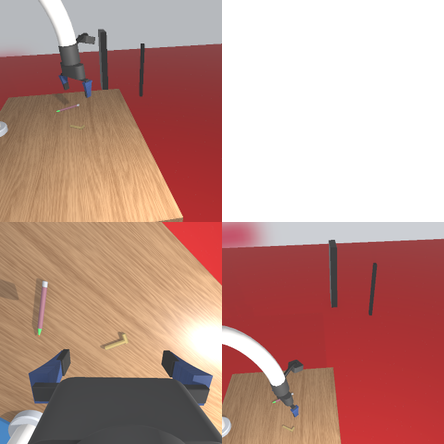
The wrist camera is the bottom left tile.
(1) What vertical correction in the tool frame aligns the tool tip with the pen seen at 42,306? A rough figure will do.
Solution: Up by 41 millimeters
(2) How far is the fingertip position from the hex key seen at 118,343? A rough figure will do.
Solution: 118 millimeters
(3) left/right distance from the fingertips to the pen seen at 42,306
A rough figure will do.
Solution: Left by 129 millimeters
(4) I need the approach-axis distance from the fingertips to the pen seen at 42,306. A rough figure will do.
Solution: 112 millimeters
